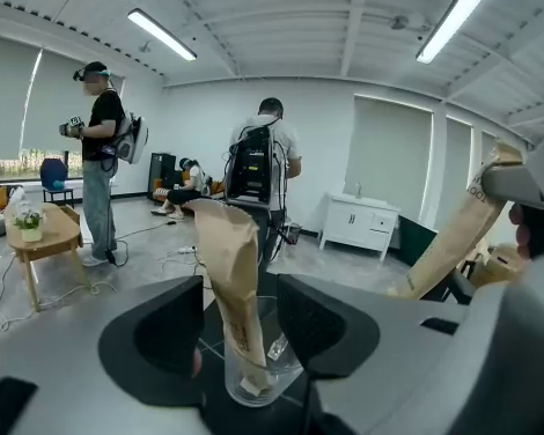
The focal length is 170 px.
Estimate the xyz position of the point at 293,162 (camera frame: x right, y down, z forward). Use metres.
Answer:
(0.145, -0.354, 1.101)

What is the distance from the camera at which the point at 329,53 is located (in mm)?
1877

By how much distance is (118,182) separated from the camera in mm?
2645

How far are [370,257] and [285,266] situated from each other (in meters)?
1.405

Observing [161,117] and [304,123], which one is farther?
[161,117]

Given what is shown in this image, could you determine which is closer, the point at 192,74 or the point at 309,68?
the point at 309,68

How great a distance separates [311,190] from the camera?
9.531 ft

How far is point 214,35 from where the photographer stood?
1.541 metres

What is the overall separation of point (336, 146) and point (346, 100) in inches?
32.49

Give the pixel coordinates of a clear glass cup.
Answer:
(256,376)

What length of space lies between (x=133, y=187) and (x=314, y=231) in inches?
148.54

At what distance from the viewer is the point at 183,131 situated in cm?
304.8

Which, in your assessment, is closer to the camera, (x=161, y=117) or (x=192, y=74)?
(x=192, y=74)

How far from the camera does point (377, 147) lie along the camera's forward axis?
8.521ft

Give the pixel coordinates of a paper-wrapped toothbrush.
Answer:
(232, 264)

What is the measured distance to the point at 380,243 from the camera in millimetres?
2392

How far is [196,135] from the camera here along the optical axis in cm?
302.6

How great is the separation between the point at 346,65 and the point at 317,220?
2445 mm

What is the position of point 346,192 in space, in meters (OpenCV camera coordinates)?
(1.262, -0.390, 2.867)
